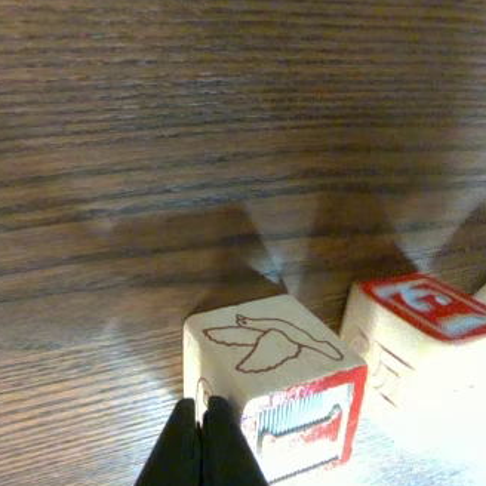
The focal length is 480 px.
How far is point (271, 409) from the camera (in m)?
0.094
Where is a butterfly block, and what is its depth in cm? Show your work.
Position in the image: (268, 360)
Opposite edges: (210, 311), (349, 455)
Apparent span = √((349 - 210)² + (455 - 311)²) = 200 px
Real span ≈ 4.5 cm
Depth = focal length · real span / apparent span = 480 · 4.5 / 200 = 10.8 cm
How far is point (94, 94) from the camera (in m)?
0.086
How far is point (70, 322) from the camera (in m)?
0.102
